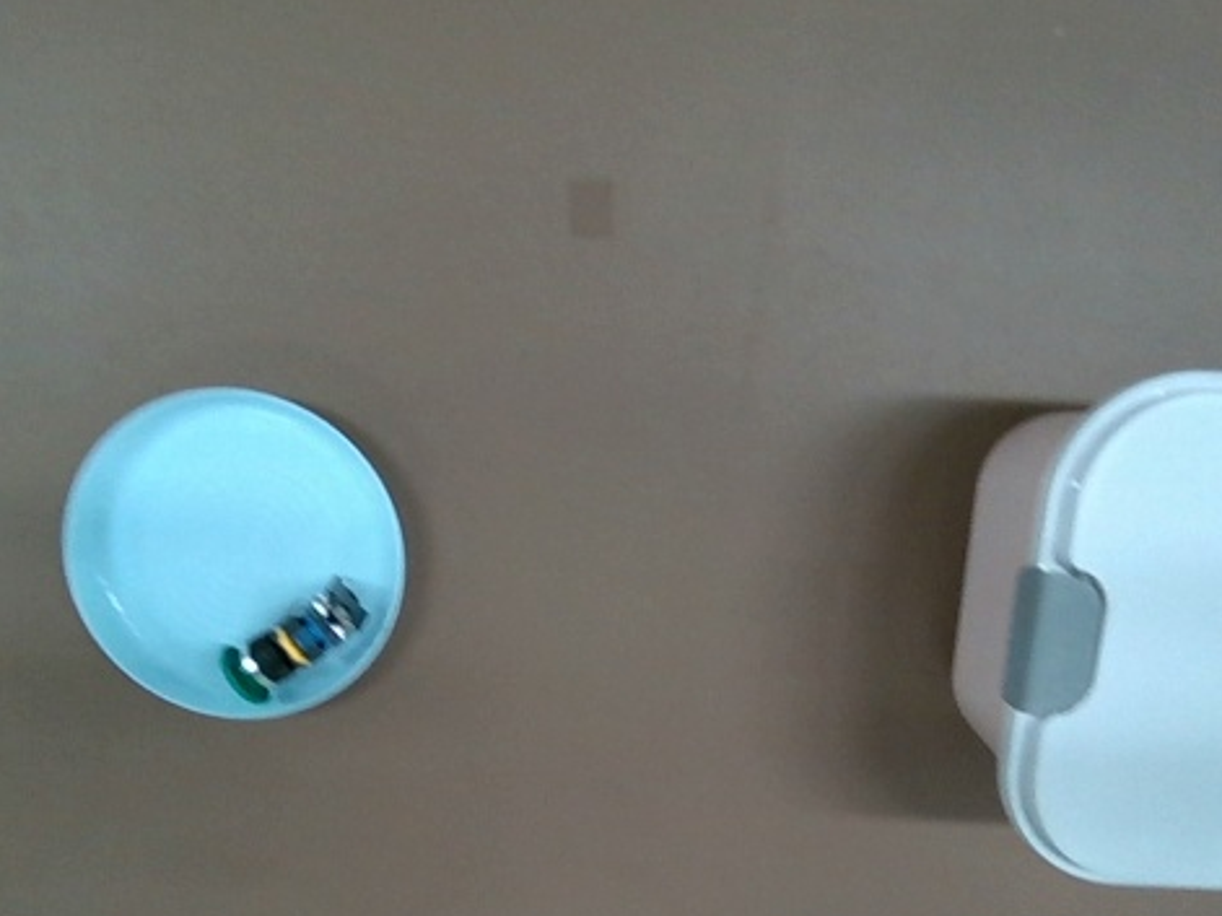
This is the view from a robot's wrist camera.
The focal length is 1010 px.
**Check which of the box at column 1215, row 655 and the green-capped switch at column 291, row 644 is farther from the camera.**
the green-capped switch

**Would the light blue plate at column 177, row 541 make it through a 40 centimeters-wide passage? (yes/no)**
yes

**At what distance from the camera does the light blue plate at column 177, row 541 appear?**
57.5 centimeters

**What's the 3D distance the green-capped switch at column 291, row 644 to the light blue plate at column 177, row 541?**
9.3 centimeters

